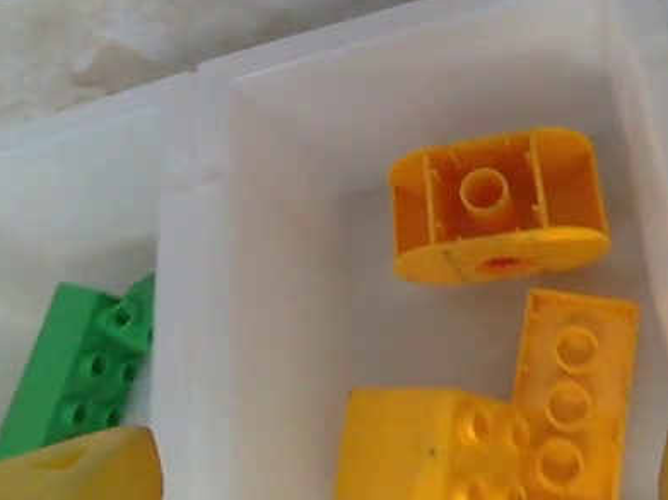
The sideways correction needed to align the end effector with the yellow brick located at (431, 456) is 0.6 cm right.
Ignoring sideways offset, the yellow lego located at (506, 207) is ahead of the fingertips along the tool axis by 9.7 cm.
Relative to the jaws, the side-to-side position of the green lego located at (93, 343) is 10.6 cm left.
To grasp the yellow lego located at (506, 207), the jaws have to slide right.
The along-axis distance from the fingertips to the green lego located at (93, 343) works out to 11.5 cm.
